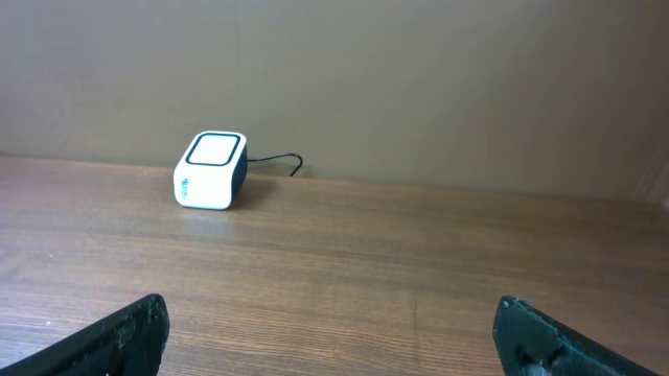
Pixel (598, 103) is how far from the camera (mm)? The depth is 548 mm.
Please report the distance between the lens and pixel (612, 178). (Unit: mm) Around 595 mm.
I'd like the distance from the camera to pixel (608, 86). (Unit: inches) That's 21.1 in.
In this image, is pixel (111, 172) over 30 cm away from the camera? Yes.
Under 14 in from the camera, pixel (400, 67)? No.
